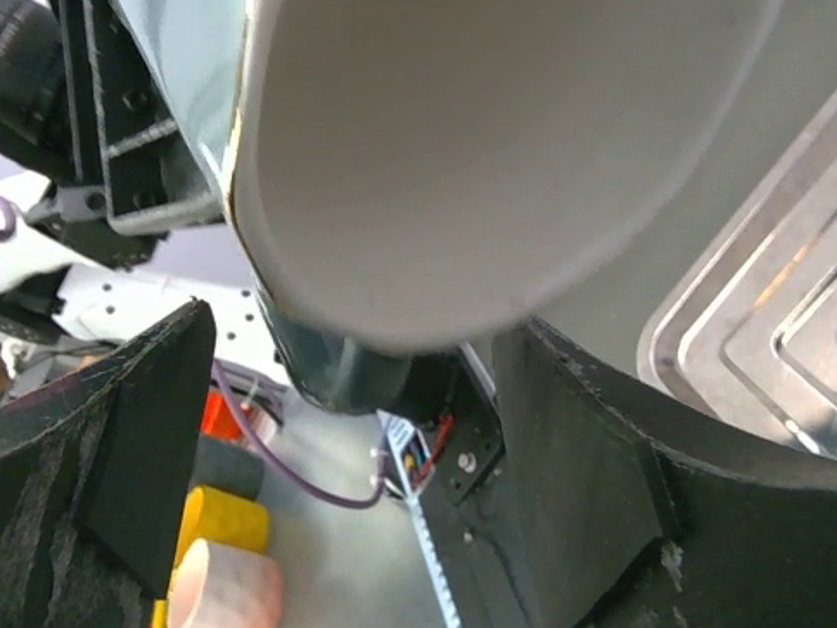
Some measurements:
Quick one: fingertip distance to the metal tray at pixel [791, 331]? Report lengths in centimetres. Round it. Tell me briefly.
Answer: Approximately 29 cm.
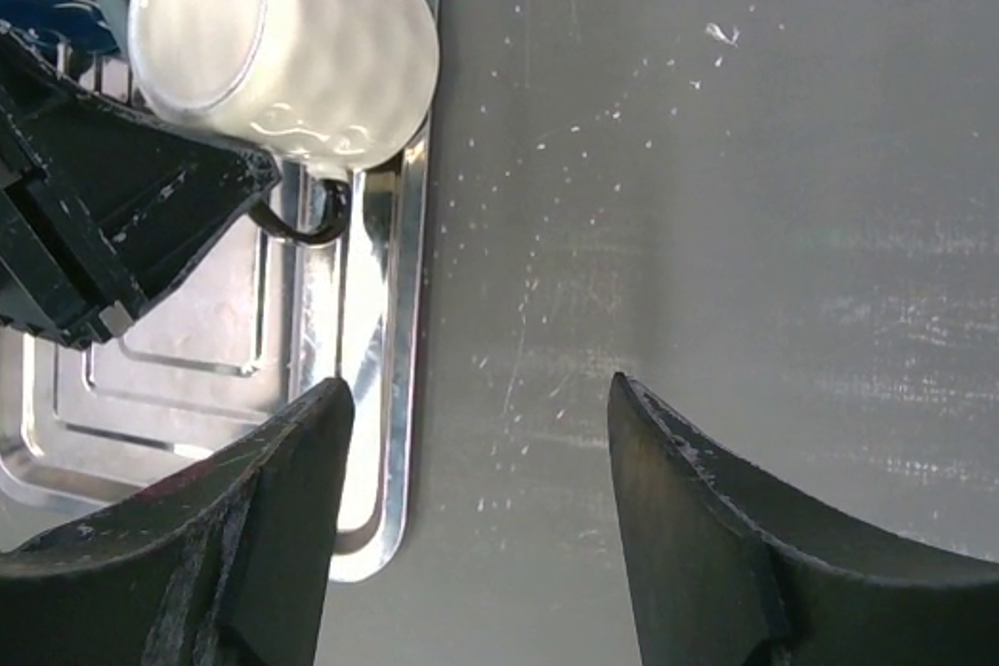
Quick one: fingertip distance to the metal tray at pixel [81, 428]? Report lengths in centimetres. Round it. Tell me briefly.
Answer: Approximately 34 cm.
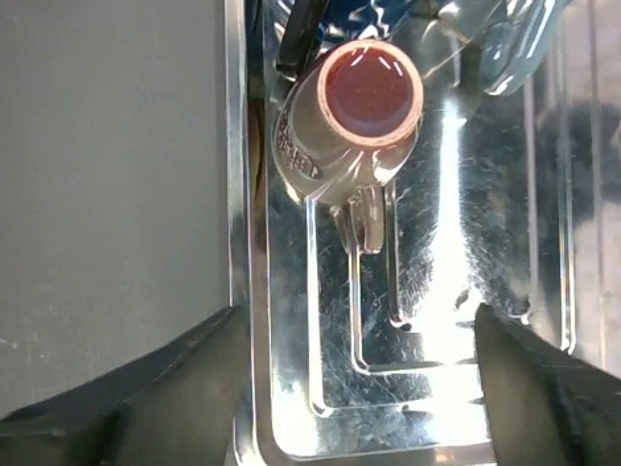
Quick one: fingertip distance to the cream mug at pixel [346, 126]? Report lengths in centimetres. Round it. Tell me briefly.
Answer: Approximately 8 cm.
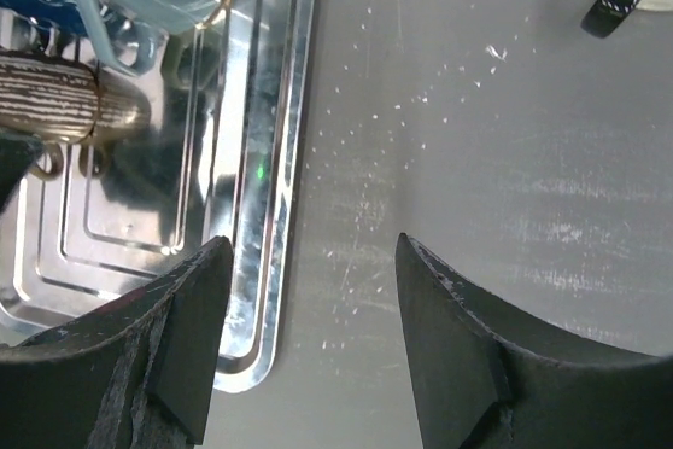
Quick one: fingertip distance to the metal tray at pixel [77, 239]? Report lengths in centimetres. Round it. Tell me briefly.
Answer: Approximately 30 cm.
